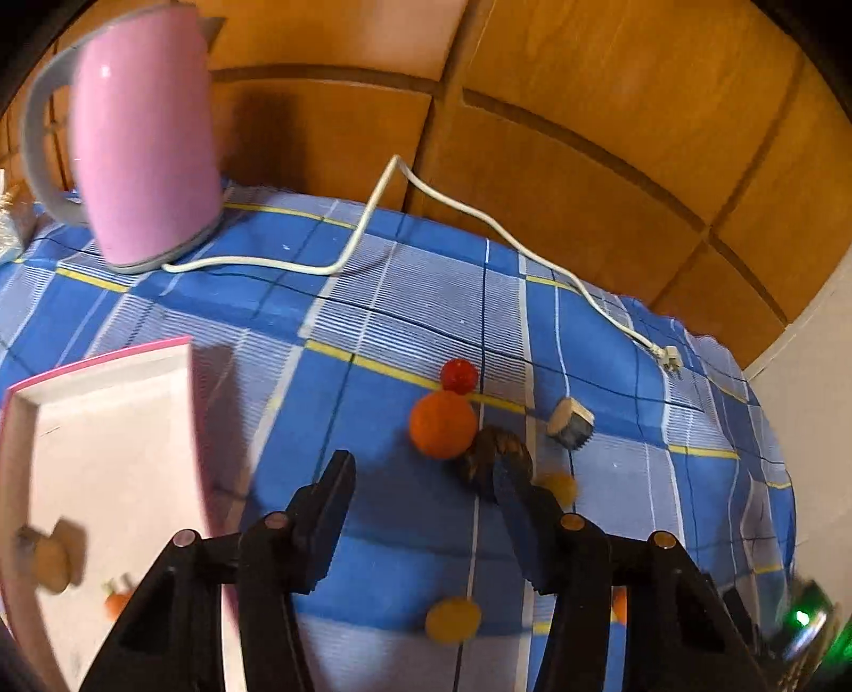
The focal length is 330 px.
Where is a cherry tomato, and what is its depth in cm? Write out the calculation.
Location: (459, 376)
Edge pixels: (441, 370), (478, 381)
Size in the image = sqrt((478 - 441)^2 + (381 - 370)^2) = 39 px
Physical size ≈ 2.6 cm
Depth = focal length * physical size / size in the image = 330 * 2.6 / 39 = 22.0 cm
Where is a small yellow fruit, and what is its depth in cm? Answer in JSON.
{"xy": [453, 620], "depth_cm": 12.3}
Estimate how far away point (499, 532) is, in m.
0.176
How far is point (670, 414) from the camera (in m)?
0.265
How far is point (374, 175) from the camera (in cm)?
32.3
